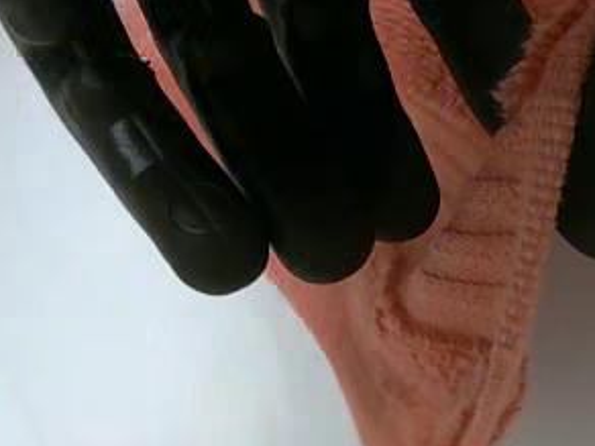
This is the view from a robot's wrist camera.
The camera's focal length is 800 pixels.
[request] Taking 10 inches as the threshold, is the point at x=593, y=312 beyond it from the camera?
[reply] no
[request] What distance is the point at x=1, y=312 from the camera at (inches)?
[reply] 16.9 inches
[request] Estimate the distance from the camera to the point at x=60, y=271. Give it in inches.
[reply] 15.5 inches
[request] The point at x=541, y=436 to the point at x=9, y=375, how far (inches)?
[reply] 11.3 inches
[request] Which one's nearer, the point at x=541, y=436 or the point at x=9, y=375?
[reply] the point at x=541, y=436
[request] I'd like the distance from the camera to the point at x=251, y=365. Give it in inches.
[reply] 10.4 inches
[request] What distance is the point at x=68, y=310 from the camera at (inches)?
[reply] 14.8 inches
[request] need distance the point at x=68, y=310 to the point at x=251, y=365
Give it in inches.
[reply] 5.5 inches
